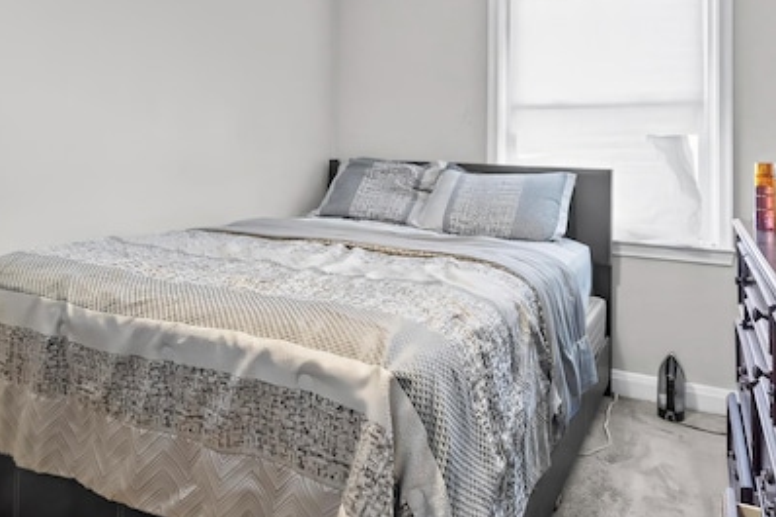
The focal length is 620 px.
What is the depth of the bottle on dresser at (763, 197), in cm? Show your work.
Endpoints: (764, 161), (765, 232)
True span ≈ 22.5 cm
Span in the image = √((765 - 764)² + (232 - 161)²) = 71 px
Depth = focal length × true span / span in the image = 620 × 22.5 / 71 = 196.5 cm
